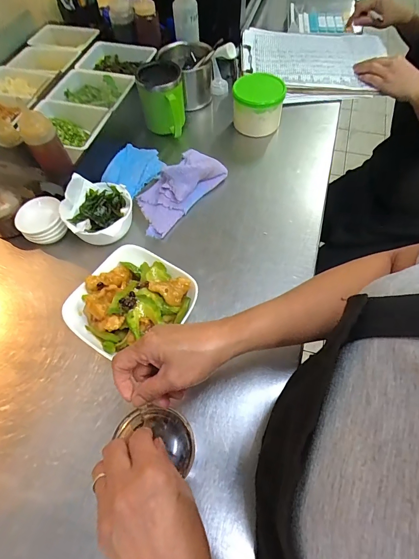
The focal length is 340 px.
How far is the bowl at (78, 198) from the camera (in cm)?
53.6
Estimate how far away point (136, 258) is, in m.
0.427
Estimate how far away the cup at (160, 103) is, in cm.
64.8
